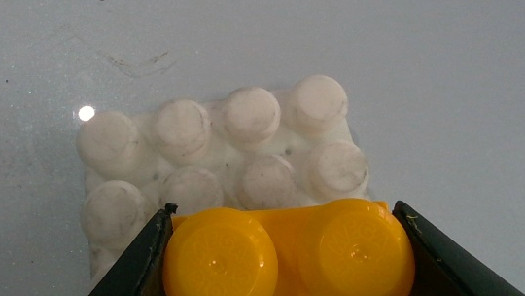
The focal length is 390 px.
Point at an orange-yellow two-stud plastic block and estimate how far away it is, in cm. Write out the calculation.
Pixel: (329, 266)
Opposite edges: (164, 277), (412, 258)
Size in pixels = sqrt((412 - 164)**2 + (277 - 258)**2) = 249 px
Physical size ~ 5.5 cm
Distance from the camera = focal length * physical size / size in pixels = 390 * 5.5 / 249 = 8.6 cm
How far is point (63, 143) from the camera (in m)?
0.192
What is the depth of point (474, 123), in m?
0.200
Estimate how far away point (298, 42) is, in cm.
21.6
